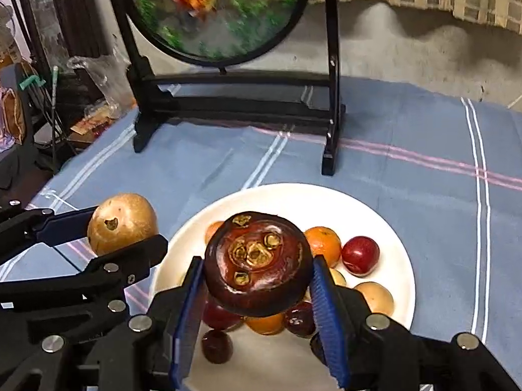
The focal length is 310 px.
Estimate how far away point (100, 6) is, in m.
1.242
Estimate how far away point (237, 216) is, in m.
0.122
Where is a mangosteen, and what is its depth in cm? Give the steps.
Pixel: (258, 263)
Opposite edges: (203, 264), (312, 264)
Size in the image = 312 - 203 = 109 px
Actual size ≈ 4.1 cm
Distance = focal length × actual size / size in the image = 310 × 4.1 / 109 = 11.7 cm
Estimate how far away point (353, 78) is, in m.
0.582
